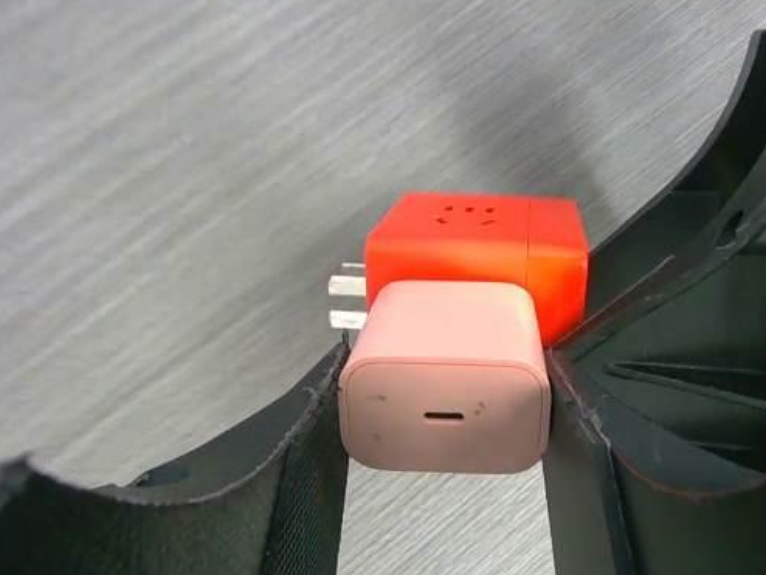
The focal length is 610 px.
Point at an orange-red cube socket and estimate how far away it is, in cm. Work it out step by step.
Location: (524, 242)
Endpoints: (366, 263), (586, 274)
Span in the image = sqrt((586 - 366)^2 + (274 - 263)^2) = 220 px
Actual span ≈ 5.7 cm
Depth = focal length * actual span / span in the image = 610 * 5.7 / 220 = 15.8 cm
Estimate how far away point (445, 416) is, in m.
0.124
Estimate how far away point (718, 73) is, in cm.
29.1
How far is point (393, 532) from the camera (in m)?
0.257
